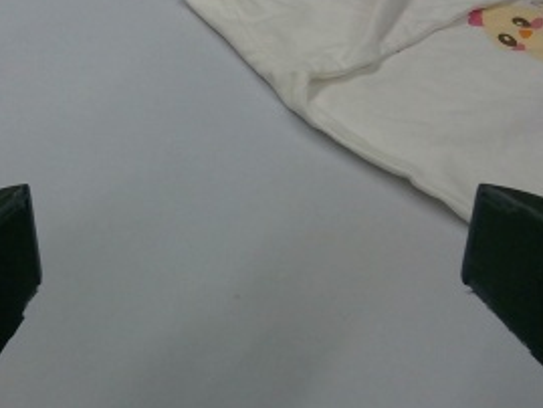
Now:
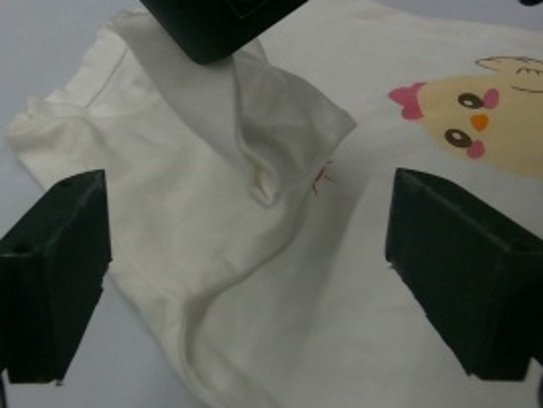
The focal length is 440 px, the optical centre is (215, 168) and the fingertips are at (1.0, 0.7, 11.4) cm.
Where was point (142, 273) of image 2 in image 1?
[277, 59]
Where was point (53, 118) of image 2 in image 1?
out of view
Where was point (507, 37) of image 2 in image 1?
out of view
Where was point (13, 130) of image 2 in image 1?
out of view
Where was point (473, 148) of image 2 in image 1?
[516, 46]
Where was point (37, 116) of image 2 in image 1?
out of view
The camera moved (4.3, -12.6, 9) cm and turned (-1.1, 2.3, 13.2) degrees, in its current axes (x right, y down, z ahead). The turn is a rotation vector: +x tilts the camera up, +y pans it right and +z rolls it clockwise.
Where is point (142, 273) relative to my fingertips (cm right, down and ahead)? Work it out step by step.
Match in image 1: (277, 59)
Lens distortion: small
With the camera's turn undone = (277, 59) rotated by (1.1, -2.3, -13.2) degrees = (232, 41)
Parallax in y = 41 - 273 = -232 px
Pixels from centre = 41 - 168 = -127 px
Depth = (focal length * move down - pixels from centre * move ahead) / parallax = (440 * (-12.6) - (-127) * 9) / (-232) = (-5544 - (-1143)) / (-232) = -4401 / (-232) = 19.0 cm
Right of the camera = (x - centre x) * depth / focal length = (142 - 215) * 19.0 / 440 = -3.2 cm
Down from the camera = (y - centre y) * depth / focal length = (273 - 168) * 19.0 / 440 = 4.5 cm
From the fingertips = (right, down, depth) - fingertips = (-3.2, 4.5, 19.0) - (1.0, 0.7, 11.4) = (-4.2, 3.8, 7.6) cm
Would closing now pinch that exact spot? no
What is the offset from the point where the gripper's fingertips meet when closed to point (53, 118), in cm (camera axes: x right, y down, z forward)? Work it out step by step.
Match in image 1: out of view, so can't triangulate
Estimated depth ≈ 25.9 cm
Right of the camera = (x - centre x) * depth / focal length = (53 - 215) * 25.9 / 440 = -9.5 cm
Down from the camera = (y - centre y) * depth / focal length = (118 - 168) * 25.9 / 440 = -2.9 cm
From the fingertips = (right, down, depth) - fingertips = (-9.5, -2.9, 25.9) - (1.0, 0.7, 11.4) = (-10.5, -3.6, 14.5) cm
Would closing now pinch that exact spot? no
